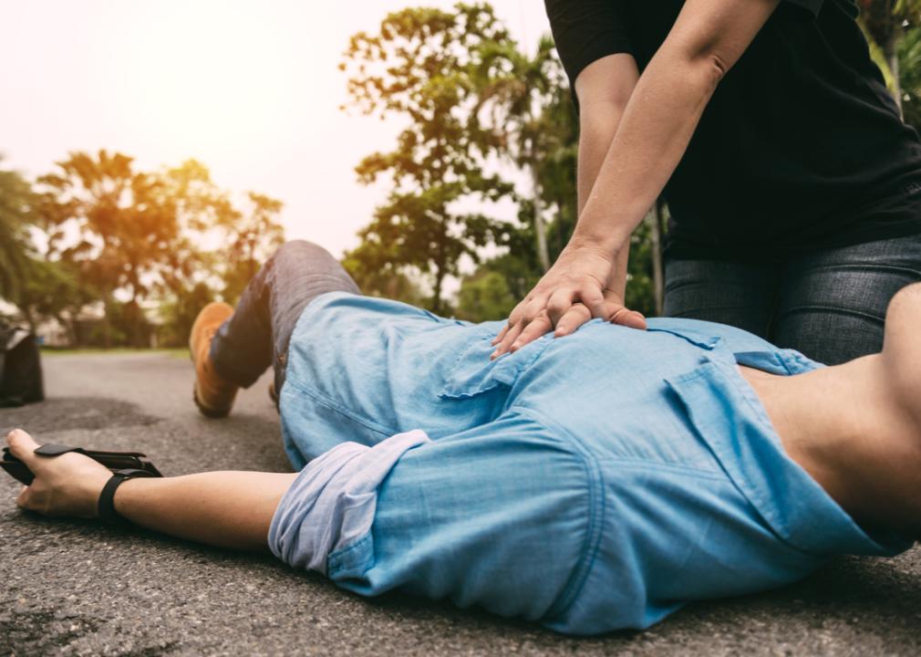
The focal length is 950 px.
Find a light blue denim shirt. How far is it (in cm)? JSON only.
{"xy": [545, 468], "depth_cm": 76.7}
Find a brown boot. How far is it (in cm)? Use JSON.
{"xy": [205, 373], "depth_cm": 185.7}
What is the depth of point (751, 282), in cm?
130.8
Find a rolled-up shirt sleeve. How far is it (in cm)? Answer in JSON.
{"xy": [335, 500], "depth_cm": 84.9}
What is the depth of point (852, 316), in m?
1.135
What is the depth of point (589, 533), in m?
0.754
